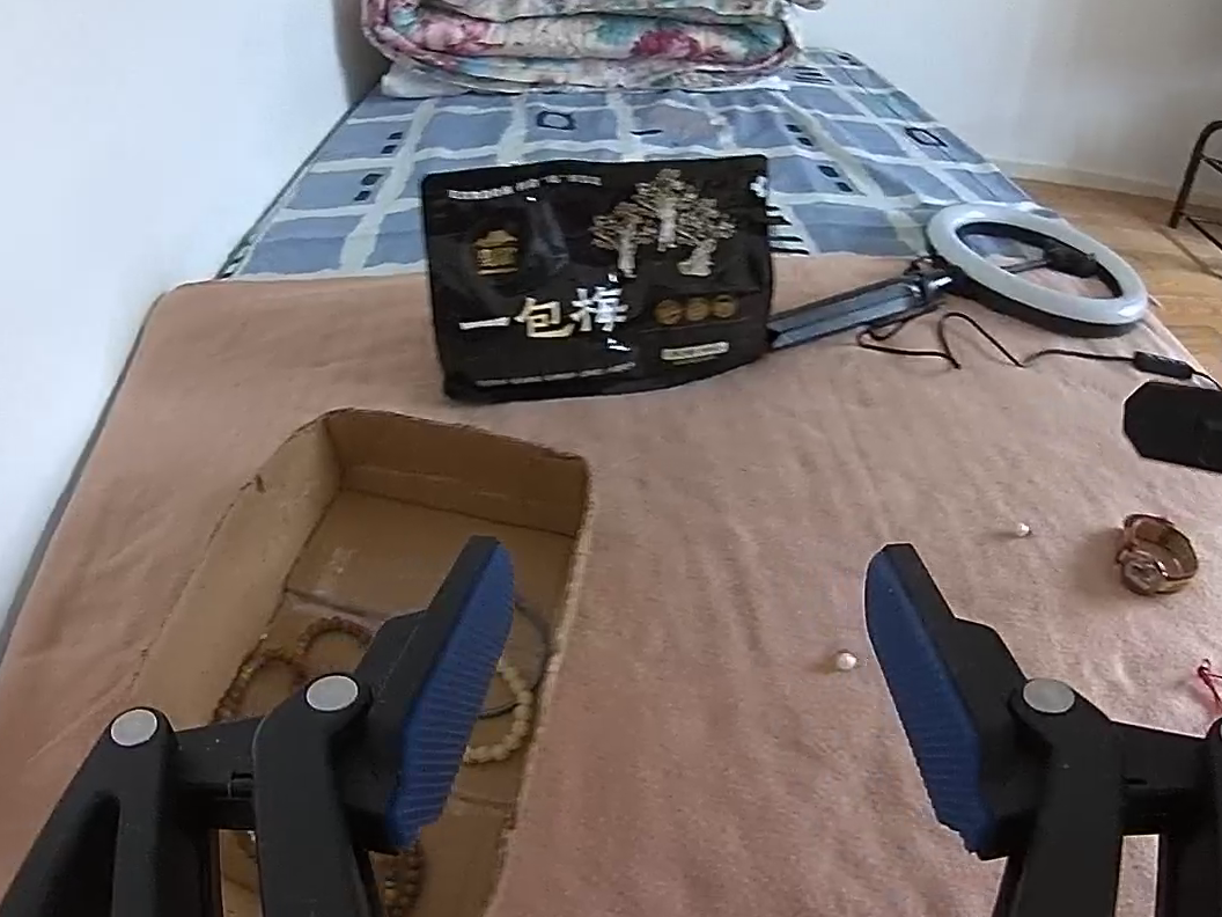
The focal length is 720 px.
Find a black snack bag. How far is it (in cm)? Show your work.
Pixel: (600, 278)
Endpoints: (429, 288), (772, 264)
Apparent span = √((772 − 429)² + (288 − 264)²) = 344 px
Actual span ≈ 23.4 cm
Distance = focal length × actual span ÷ apparent span = 720 × 23.4 ÷ 344 = 49.0 cm
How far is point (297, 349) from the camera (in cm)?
49.9
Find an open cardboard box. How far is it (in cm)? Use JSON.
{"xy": [451, 446], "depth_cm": 36.7}
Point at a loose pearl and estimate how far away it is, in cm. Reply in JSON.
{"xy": [844, 660], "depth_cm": 33.6}
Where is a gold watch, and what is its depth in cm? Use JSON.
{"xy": [1155, 557], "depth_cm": 39.2}
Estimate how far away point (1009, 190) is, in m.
0.937
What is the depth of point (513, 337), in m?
0.457
